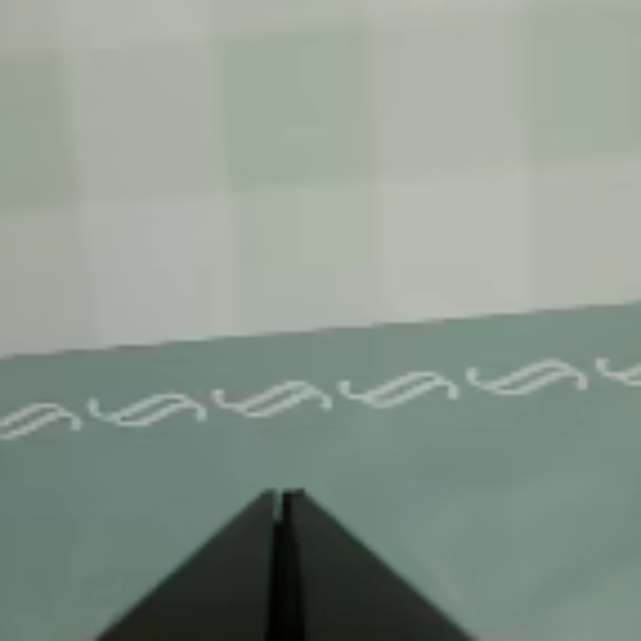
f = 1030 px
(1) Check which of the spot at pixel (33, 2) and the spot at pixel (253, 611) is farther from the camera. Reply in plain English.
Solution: Of the spot at pixel (33, 2) and the spot at pixel (253, 611), the more distant from the viewpoint is the spot at pixel (33, 2).
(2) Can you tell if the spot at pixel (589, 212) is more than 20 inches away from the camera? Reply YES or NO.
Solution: NO
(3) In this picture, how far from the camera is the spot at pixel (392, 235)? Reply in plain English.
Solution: The distance from the camera to the spot at pixel (392, 235) is 11.5 inches.
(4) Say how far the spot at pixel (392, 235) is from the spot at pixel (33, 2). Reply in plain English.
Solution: The real-world distance between the spot at pixel (392, 235) and the spot at pixel (33, 2) is approximately 4.6 inches.
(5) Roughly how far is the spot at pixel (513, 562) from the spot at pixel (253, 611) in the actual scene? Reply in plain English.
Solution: Between the spot at pixel (513, 562) and the spot at pixel (253, 611), the distance is 7.2 inches.
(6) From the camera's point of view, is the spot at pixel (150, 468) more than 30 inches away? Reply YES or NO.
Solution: NO
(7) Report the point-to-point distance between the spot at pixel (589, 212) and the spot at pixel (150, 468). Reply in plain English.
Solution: The actual distance between the spot at pixel (589, 212) and the spot at pixel (150, 468) is close to 5.8 inches.
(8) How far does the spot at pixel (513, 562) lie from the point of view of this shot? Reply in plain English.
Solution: From where the picture was taken, the spot at pixel (513, 562) is about 12.4 inches away.
